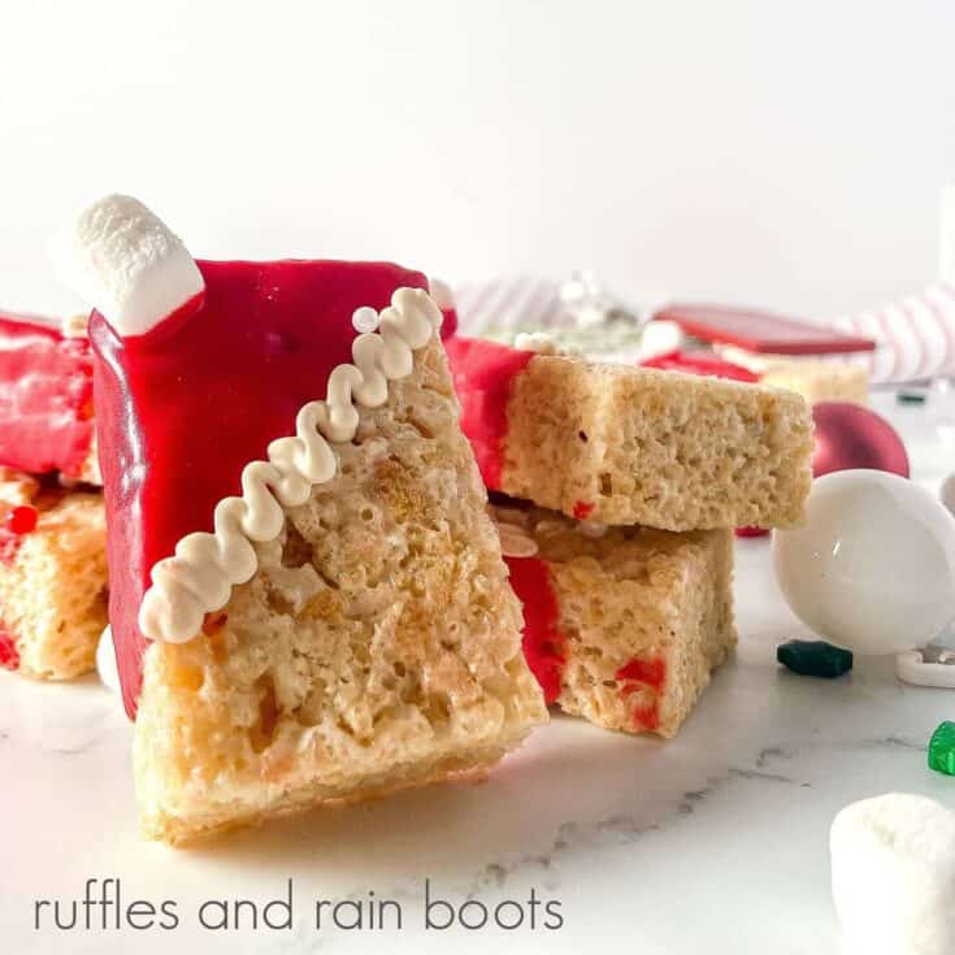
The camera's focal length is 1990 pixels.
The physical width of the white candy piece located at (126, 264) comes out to 1.6 cm.
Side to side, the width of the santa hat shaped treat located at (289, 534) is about 5.6 cm.
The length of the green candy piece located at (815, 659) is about 1.4 cm.
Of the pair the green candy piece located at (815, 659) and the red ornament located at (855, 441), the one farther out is the red ornament.
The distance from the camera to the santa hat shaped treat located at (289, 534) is 29.4 cm.
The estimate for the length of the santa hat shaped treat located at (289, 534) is 9.3 cm.
